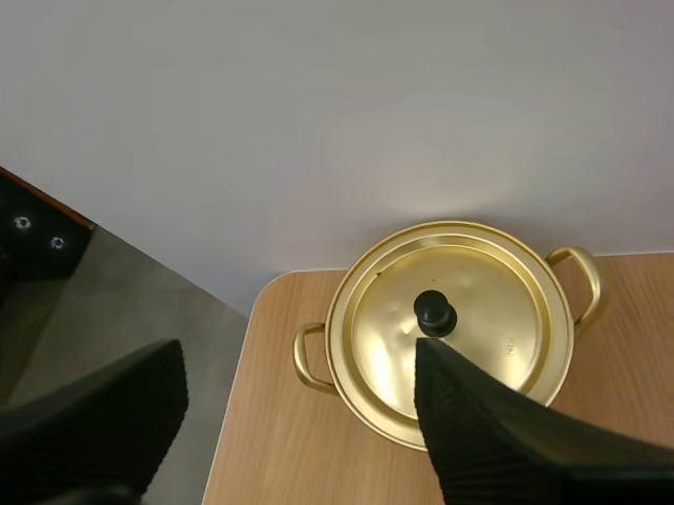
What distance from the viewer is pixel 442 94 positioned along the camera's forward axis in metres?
0.22

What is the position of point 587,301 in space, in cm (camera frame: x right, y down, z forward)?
(20.3, 4.0, 32.8)

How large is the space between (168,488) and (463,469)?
131.9 cm

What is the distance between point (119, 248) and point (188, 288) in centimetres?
52.5

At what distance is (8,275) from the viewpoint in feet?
6.12

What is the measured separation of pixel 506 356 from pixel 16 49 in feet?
1.14

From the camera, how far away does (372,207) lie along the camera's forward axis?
0.33m

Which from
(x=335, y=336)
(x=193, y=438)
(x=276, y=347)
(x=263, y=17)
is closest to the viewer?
(x=263, y=17)

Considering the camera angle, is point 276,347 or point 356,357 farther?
point 276,347

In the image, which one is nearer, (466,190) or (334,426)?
(466,190)

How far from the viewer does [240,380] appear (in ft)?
1.38

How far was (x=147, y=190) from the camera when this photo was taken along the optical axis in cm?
35.2

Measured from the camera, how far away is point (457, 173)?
279 millimetres

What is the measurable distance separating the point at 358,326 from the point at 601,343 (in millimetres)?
187

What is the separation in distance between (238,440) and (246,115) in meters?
0.29

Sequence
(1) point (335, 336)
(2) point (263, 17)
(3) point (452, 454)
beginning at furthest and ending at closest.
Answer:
(1) point (335, 336) → (2) point (263, 17) → (3) point (452, 454)

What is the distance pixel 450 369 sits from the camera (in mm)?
92

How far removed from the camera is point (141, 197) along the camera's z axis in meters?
0.36

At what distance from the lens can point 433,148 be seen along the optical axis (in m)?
0.26

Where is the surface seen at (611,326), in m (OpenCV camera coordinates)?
(0.213, 0.058, 0.313)

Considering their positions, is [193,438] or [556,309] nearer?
[556,309]

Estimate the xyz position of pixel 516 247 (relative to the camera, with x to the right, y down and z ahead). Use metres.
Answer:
(0.131, -0.003, 0.297)

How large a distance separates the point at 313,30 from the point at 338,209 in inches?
6.27
